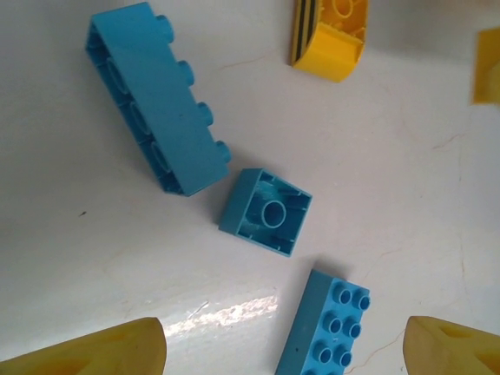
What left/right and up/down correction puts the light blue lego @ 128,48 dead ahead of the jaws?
Slide 5.0 cm to the left and 7.1 cm up.
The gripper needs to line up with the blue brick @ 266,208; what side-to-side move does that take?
0.7 cm to the left, more or less.
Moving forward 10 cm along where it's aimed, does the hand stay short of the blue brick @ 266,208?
no
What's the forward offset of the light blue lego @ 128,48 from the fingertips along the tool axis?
Roughly 5.0 cm.
